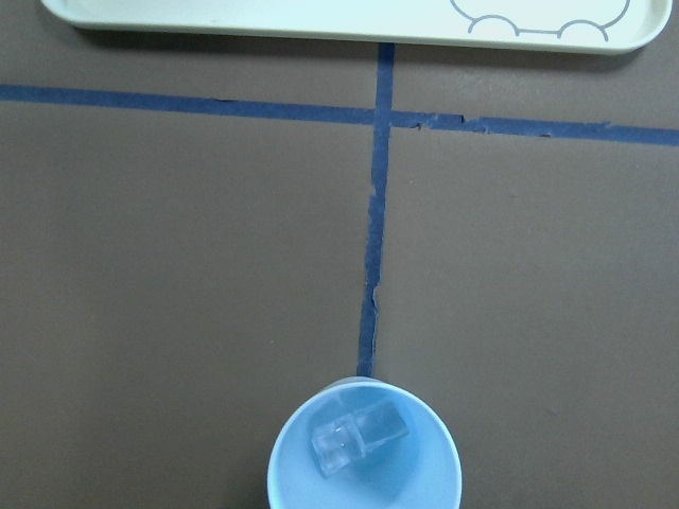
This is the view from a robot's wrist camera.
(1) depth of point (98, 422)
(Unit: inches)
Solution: 10.9
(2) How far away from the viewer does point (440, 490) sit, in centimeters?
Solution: 21.0
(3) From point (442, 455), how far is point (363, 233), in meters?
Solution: 0.128
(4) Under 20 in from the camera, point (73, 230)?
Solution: yes
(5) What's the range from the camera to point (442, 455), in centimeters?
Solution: 21.2
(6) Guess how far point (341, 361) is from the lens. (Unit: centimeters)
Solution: 28.1
